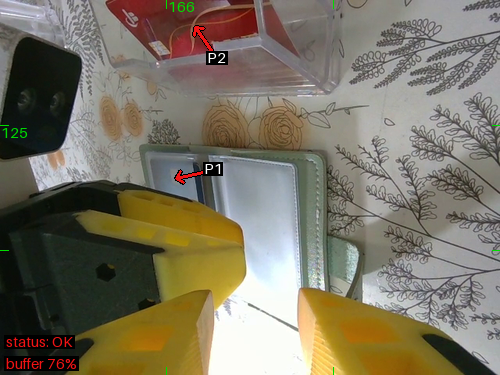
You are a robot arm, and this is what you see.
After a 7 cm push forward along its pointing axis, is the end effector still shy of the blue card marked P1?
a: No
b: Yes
b
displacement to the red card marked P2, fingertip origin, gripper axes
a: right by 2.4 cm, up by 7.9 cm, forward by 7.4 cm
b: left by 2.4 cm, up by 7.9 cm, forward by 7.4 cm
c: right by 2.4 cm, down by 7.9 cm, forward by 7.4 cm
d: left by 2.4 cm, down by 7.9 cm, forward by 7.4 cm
b
